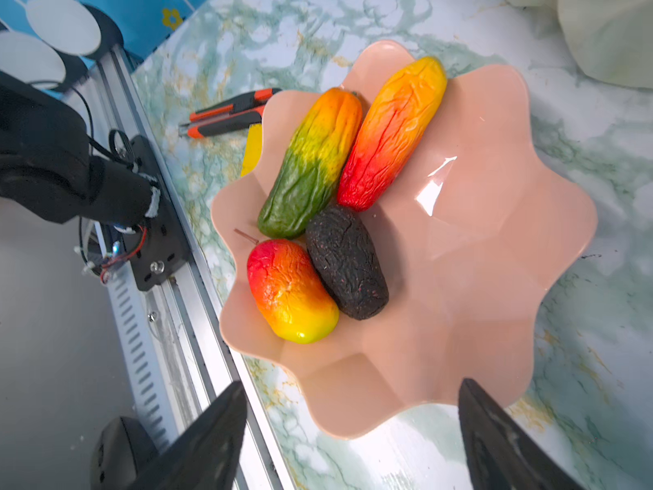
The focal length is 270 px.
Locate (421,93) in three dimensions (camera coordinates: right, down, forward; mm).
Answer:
(63, -94, 174)

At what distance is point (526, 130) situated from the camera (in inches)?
6.29

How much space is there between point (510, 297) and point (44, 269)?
1.800 ft

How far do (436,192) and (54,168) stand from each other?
0.316 metres

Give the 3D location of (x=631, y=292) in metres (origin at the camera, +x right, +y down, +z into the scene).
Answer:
(0.207, 0.031, 0.168)

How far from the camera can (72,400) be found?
0.334 metres

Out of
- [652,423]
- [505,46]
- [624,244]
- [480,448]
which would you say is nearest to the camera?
[480,448]

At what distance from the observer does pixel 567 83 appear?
20.9 cm

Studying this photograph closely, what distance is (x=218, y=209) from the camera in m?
0.232

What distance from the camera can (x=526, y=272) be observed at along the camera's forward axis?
15.8 cm

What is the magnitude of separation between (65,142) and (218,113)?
14.3 centimetres

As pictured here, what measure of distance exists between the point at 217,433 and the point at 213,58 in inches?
17.28

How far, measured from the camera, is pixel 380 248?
0.763ft

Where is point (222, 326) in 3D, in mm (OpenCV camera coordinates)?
(-72, 54, 202)

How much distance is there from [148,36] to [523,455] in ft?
2.194

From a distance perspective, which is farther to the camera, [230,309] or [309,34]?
[309,34]

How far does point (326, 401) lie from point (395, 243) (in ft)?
0.403

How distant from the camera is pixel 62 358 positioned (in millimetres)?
355

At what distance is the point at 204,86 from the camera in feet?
1.241

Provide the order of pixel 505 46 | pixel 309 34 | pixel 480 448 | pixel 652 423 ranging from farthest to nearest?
pixel 309 34, pixel 505 46, pixel 652 423, pixel 480 448

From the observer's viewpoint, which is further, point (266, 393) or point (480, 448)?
point (266, 393)

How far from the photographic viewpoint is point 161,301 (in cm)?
31.9

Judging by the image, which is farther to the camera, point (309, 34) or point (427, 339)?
point (309, 34)
